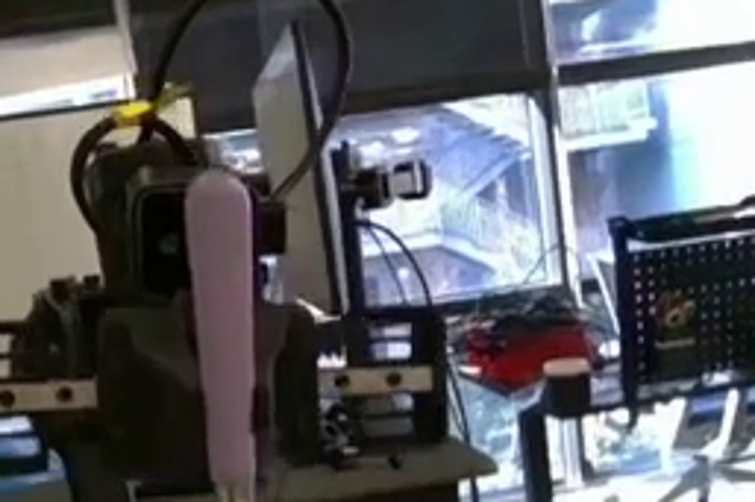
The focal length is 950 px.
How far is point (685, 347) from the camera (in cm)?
220.8
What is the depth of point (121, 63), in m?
3.502
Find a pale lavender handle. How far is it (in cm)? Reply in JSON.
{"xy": [218, 215], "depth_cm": 26.4}
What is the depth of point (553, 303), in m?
2.779
